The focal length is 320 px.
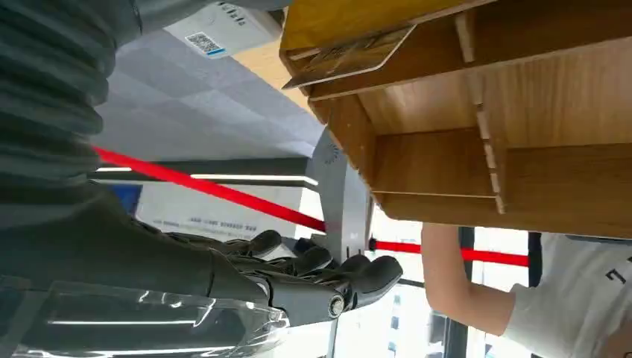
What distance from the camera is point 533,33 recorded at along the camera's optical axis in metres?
0.15

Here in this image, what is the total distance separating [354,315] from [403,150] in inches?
146.57

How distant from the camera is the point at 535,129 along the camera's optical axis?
0.747ft

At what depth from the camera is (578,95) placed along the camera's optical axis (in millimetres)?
196

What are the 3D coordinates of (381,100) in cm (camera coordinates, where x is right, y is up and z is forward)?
(5.2, 6.5, 25.8)

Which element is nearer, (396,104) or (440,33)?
(440,33)

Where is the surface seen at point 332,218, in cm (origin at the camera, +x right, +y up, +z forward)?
(6.8, -15.3, 134.9)

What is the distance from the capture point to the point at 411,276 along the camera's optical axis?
3475 mm

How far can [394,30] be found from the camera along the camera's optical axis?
15.7 centimetres

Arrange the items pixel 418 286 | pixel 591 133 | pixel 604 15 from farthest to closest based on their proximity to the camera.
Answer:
1. pixel 418 286
2. pixel 591 133
3. pixel 604 15

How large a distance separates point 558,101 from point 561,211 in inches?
2.99

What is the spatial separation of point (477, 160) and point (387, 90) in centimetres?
8.6

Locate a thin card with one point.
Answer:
[349, 56]

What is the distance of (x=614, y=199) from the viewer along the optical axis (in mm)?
207

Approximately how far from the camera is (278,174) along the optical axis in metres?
3.58

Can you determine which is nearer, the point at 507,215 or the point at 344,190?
the point at 507,215

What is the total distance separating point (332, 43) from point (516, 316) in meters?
0.71

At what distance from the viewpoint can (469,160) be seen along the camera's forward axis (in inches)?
9.56
